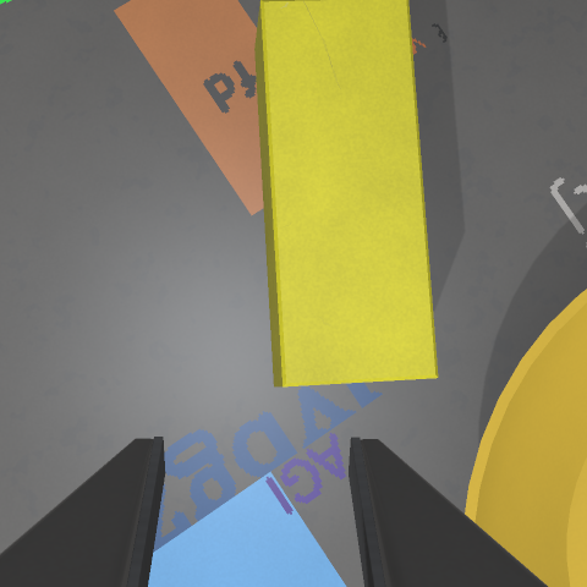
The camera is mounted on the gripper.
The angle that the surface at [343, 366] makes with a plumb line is 90 deg.
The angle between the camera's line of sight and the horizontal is 82 deg.
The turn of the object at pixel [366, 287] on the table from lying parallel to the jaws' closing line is 87 deg.
